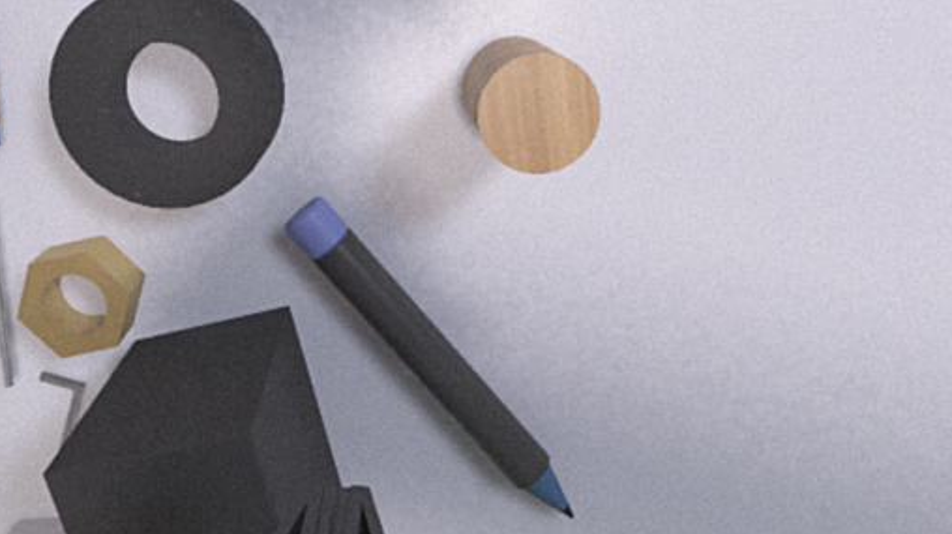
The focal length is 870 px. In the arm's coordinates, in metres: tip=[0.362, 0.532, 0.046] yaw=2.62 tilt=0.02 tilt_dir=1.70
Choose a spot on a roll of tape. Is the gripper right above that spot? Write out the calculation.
Roll of tape: pixel (111, 117)
Going straight down, the gripper lands at: (365, 247)
Error right in the image ≈ -0.073 m
Error up in the image ≈ 0.042 m
Image right, in the arm's axes = (cos(yaw), sin(yaw)) = (cos(2.62), sin(2.62)) = (-0.867, 0.498)
Image up, in the arm's axes = (-sin(yaw), cos(yaw)) = (-0.498, -0.867)
Move = error right × image right + error up × image up = -0.073 × (-0.867, 0.498) + 0.042 × (-0.498, -0.867) = (0.042, -0.073) m
New position = tip + move = (0.362, 0.532) + (0.042, -0.073) = (0.404, 0.459) m
Distance to move = √(0.042² + (-0.073)²) = 0.084 m
Lined up (within 0.02 m)? 0.084 ≥ 0.02, so no
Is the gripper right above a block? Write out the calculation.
Block: pixel (190, 469)
Going straight down, the gripper lands at: (365, 247)
Error right in the image ≈ -0.041 m
Error up in the image ≈ -0.033 m
Image right, in the arm's axes = (cos(yaw), sin(yaw)) = (cos(2.62), sin(2.62)) = (-0.867, 0.498)
Image up, in the arm's axes = (-sin(yaw), cos(yaw)) = (-0.498, -0.867)
Move = error right × image right + error up × image up = -0.041 × (-0.867, 0.498) + (-0.033) × (-0.498, -0.867) = (0.052, 0.008) m
New position = tip + move = (0.362, 0.532) + (0.052, 0.008) = (0.414, 0.540) m
Distance to move = √(0.052² + 0.008²) = 0.053 m
Lined up (within 0.02 m)? 0.053 ≥ 0.02, so no
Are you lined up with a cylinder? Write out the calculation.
Cylinder: pixel (531, 105)
Going straight down, the gripper lands at: (365, 247)
Error right in the image ≈ 0.042 m
Error up in the image ≈ 0.052 m
Image right, in the arm's axes = (cos(yaw), sin(yaw)) = (cos(2.62), sin(2.62)) = (-0.867, 0.498)
Image up, in the arm's axes = (-sin(yaw), cos(yaw)) = (-0.498, -0.867)
Move = error right × image right + error up × image up = 0.042 × (-0.867, 0.498) + 0.052 × (-0.498, -0.867) = (-0.062, -0.024) m
New position = tip + move = (0.362, 0.532) + (-0.062, -0.024) = (0.300, 0.508) m
Distance to move = √((-0.062)² + (-0.024)²) = 0.066 m
Lined up (within 0.02 m)? 0.066 ≥ 0.02, so no
